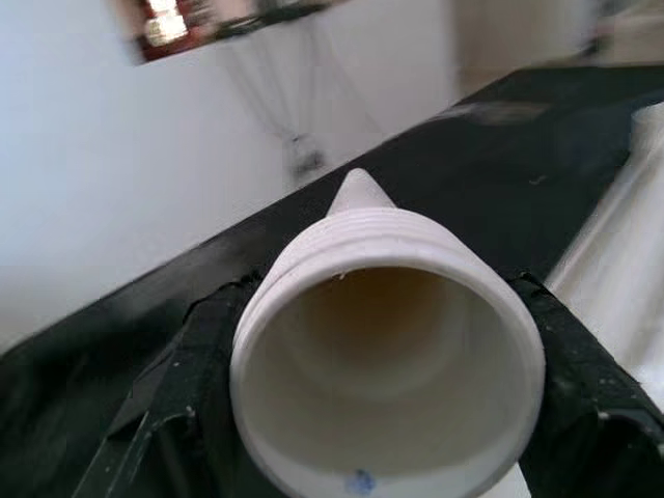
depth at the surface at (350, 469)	73 millimetres
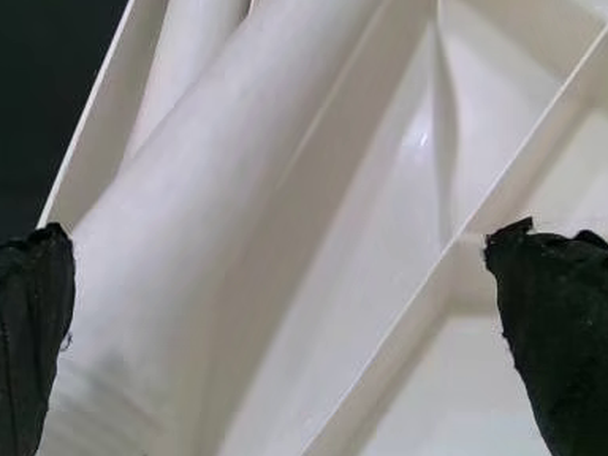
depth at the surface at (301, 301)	200 millimetres
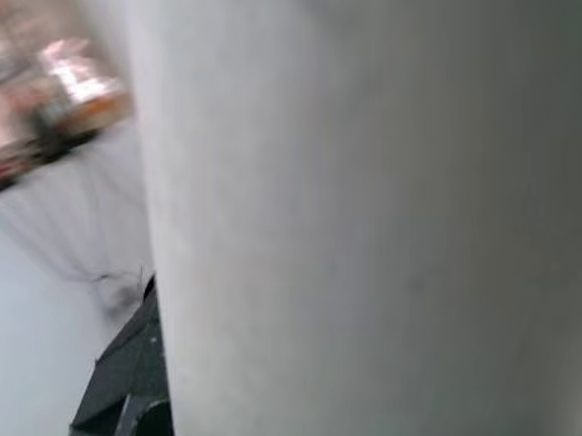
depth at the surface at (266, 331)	52 millimetres
